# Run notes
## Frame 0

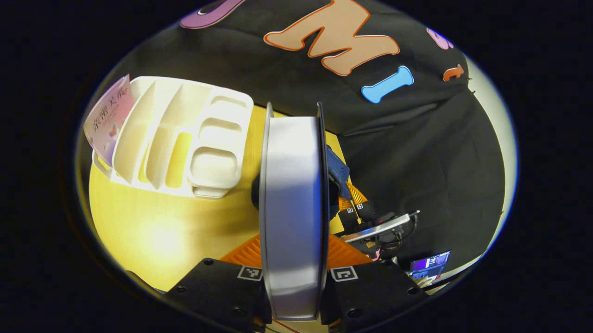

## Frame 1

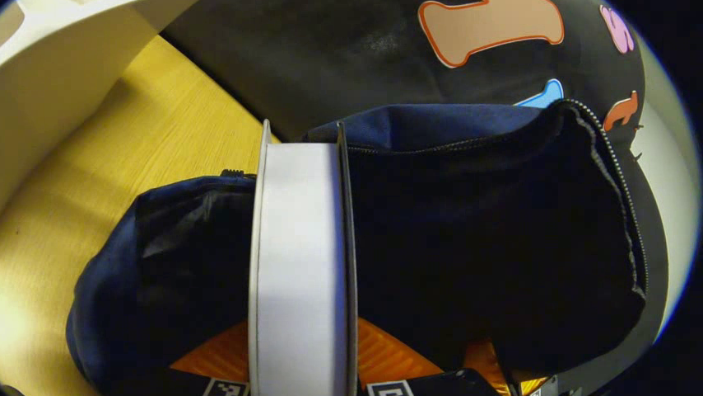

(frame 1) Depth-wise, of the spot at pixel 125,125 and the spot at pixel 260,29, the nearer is the spot at pixel 125,125.
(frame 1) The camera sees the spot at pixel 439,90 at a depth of 396 mm.
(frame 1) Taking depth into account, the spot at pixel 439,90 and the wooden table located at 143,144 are 437 mm apart.
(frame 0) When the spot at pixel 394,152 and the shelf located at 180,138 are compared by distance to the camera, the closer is the shelf located at 180,138.
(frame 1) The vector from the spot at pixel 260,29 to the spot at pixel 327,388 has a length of 427 mm.
